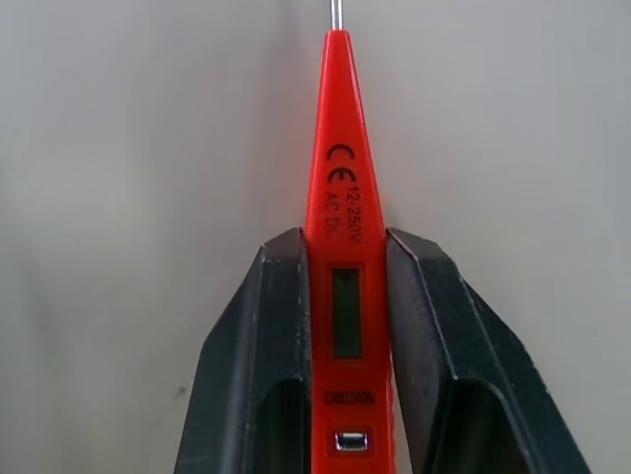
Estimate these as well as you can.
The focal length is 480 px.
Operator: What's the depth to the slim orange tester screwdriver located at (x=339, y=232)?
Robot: about 9.0 cm
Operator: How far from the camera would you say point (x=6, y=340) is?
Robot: about 9.4 cm
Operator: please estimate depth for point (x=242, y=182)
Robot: about 10.1 cm
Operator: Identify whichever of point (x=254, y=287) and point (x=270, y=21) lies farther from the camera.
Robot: point (x=270, y=21)
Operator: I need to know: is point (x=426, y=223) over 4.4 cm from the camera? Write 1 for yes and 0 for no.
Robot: 1
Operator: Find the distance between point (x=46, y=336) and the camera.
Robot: about 9.5 cm
